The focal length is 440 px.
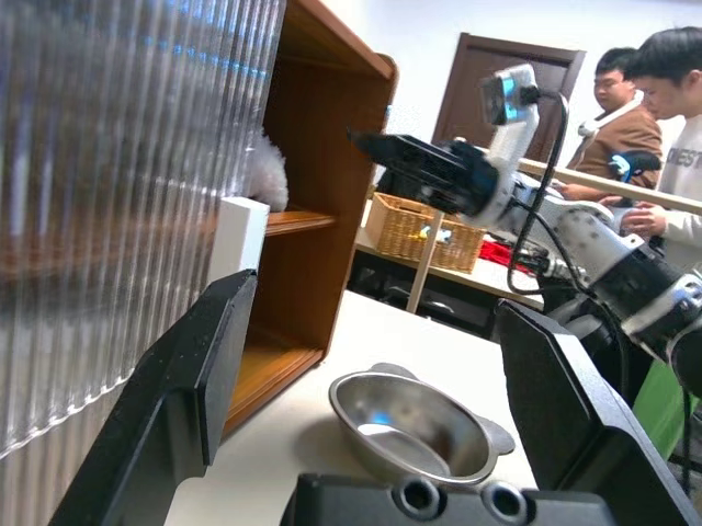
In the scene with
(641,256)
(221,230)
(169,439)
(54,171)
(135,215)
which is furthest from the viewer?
(641,256)

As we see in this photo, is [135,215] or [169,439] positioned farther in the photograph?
[135,215]

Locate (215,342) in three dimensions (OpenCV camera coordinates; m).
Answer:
(-0.024, 0.014, 0.076)

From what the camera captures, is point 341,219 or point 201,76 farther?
point 341,219

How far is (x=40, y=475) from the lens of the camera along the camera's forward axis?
0.625 ft

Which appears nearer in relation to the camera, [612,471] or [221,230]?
[612,471]

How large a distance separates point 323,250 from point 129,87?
324 millimetres

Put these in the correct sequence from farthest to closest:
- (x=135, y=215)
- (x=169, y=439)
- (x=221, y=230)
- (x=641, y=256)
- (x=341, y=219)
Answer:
(x=341, y=219) → (x=641, y=256) → (x=221, y=230) → (x=135, y=215) → (x=169, y=439)

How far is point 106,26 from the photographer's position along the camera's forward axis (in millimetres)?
156

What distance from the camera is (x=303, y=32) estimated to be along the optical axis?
1.051ft

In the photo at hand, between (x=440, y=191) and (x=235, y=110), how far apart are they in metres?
0.20

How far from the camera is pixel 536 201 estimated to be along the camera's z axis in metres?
0.37

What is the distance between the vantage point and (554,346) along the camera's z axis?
8.5 cm

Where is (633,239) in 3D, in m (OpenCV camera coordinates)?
(0.245, -0.022, 0.372)

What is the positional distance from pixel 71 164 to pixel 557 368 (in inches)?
6.85

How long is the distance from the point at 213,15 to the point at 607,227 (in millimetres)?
347

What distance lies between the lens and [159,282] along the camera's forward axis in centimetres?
22.4

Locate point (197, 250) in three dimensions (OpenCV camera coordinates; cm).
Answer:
(-8.7, -0.8, 24.5)

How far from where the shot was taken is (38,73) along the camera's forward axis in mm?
141

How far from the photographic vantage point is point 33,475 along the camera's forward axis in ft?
0.62

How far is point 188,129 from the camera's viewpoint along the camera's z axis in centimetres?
21.0

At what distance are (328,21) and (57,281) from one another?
22.9 centimetres

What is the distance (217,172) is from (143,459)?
201 millimetres
